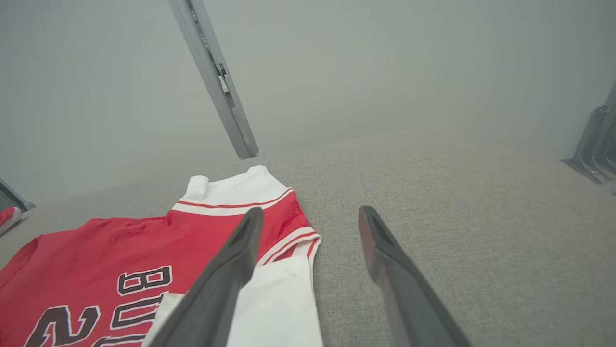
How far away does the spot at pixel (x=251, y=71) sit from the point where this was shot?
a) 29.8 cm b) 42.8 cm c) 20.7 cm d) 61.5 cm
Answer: d
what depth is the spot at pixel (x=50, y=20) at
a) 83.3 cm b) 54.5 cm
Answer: b
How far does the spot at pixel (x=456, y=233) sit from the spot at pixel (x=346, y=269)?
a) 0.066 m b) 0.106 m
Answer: b
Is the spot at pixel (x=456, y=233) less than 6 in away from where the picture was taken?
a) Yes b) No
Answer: b
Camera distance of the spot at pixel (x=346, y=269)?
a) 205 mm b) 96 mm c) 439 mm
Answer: a
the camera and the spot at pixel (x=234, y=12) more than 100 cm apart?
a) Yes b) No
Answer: b
